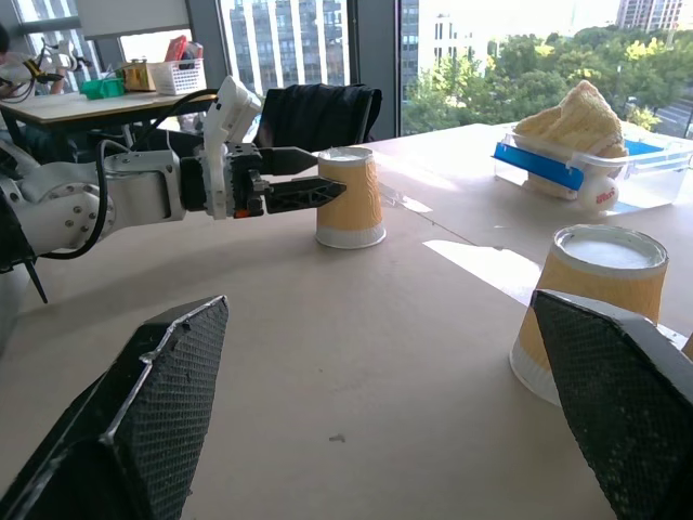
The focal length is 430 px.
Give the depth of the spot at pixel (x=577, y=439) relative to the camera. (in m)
0.085 meters from the camera.
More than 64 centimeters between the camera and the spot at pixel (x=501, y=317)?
No
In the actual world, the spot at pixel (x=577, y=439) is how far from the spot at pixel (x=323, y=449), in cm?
Just about 16.0 centimeters.
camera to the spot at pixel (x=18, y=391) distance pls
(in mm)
It's 278 millimeters away.
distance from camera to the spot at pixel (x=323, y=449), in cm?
I'd say 22.2 centimeters.
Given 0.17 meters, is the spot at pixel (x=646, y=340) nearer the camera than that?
Yes
